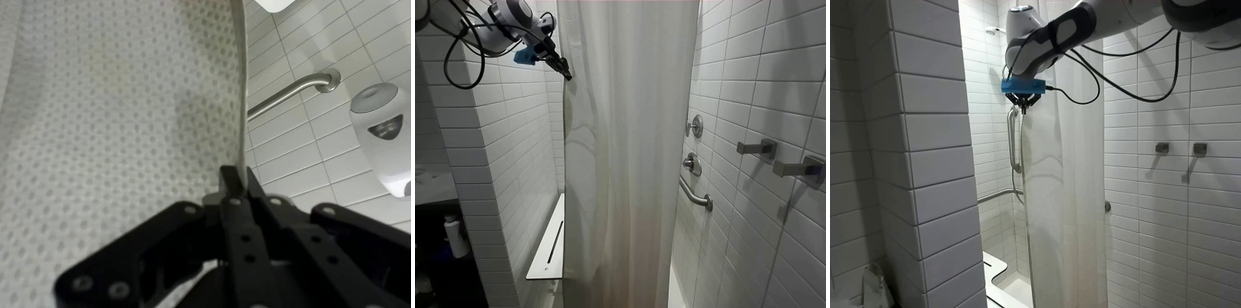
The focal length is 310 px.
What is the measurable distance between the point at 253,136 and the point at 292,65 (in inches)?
11.73

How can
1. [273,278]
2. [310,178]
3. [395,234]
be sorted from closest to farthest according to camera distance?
[273,278] → [395,234] → [310,178]

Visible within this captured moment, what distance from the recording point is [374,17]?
1025mm

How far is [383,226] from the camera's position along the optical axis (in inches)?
4.54

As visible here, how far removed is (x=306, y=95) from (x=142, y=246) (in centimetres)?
112.3

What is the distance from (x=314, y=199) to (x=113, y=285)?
101.0cm

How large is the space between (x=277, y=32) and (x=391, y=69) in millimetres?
484

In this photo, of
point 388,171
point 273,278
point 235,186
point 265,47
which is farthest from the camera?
point 265,47

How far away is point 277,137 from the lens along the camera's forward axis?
117.0cm

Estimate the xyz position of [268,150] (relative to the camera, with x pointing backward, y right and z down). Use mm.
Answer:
(-1183, 231, -14)

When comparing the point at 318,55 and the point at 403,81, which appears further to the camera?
the point at 318,55

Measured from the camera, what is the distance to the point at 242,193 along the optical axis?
14.0 cm

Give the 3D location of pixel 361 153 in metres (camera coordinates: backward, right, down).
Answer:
(-0.953, 0.452, -0.003)

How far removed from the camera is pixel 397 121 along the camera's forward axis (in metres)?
0.796

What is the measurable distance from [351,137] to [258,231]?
98.0cm

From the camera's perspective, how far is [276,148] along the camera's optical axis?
1.162m

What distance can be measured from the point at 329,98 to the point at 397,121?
0.295m

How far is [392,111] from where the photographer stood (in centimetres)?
80.8

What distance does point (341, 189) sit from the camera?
0.968 meters

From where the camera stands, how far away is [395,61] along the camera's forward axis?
3.111 feet

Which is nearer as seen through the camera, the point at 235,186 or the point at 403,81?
the point at 235,186

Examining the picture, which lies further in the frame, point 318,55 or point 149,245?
point 318,55

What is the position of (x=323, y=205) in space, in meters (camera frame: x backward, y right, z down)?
(-0.129, 0.046, 0.020)
